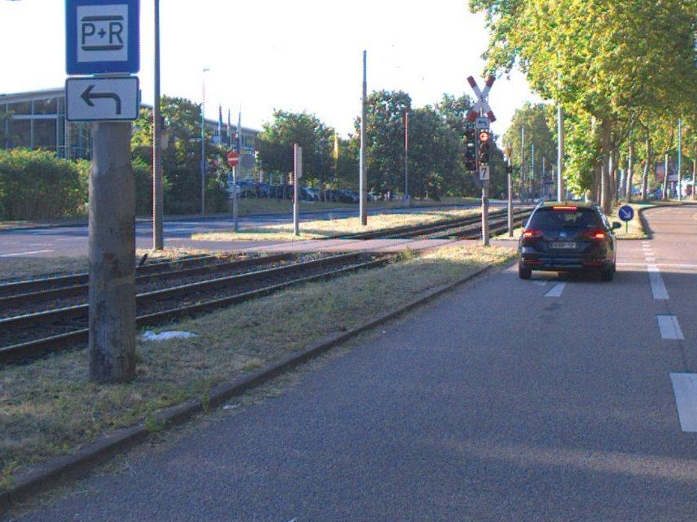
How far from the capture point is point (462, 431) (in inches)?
344

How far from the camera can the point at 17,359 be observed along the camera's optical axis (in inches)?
510

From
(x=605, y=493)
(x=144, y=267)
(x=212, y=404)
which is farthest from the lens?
(x=144, y=267)

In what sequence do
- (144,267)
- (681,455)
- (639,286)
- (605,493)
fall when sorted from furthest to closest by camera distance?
(144,267), (639,286), (681,455), (605,493)

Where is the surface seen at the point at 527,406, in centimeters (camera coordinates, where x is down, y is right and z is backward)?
(103, 134, -976)

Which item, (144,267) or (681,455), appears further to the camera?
(144,267)

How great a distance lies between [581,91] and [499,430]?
52665 millimetres

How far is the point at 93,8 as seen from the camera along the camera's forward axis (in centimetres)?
1202

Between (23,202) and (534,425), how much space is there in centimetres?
6496

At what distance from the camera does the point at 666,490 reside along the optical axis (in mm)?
6950

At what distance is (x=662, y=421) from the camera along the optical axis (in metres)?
9.10

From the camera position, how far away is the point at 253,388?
33.9ft

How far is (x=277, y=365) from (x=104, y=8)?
348cm

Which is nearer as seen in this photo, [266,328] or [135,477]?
[135,477]

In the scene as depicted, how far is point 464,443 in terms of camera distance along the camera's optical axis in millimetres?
8212

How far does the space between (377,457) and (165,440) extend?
54.1 inches

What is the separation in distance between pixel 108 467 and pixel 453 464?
6.43 feet

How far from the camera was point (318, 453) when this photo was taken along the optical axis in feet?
26.3

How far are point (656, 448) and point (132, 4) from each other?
636 cm

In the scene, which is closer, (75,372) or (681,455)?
(681,455)

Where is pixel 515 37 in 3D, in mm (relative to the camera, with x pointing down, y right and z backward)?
(-11725, 9172, -71194)

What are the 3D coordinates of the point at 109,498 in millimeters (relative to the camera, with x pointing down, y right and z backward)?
(1149, -1207, -6825)

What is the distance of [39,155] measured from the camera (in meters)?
73.3
